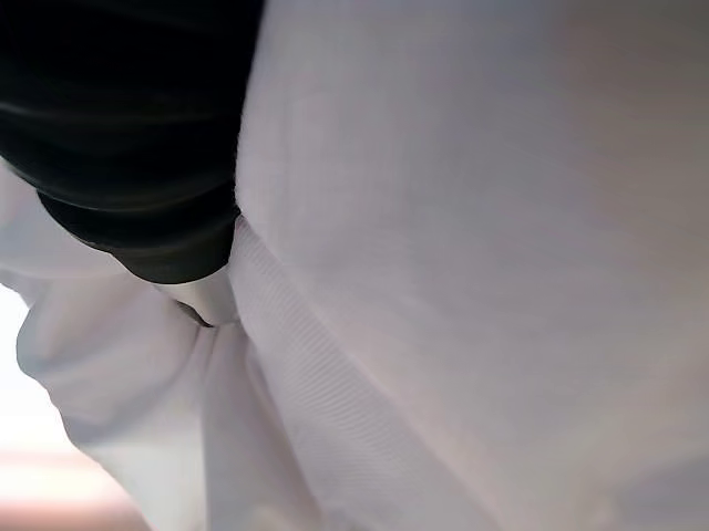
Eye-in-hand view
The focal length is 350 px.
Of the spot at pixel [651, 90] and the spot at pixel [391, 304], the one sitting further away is the spot at pixel [391, 304].
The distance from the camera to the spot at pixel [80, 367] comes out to 107 mm.
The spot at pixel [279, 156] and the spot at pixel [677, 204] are 61 mm apart.
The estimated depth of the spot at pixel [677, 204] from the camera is 47 mm.
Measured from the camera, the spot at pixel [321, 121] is 59 mm away.
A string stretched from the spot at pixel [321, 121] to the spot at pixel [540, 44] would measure 32 mm.
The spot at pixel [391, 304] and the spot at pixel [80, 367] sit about 99 mm from each other.
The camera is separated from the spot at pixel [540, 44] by 46 mm.
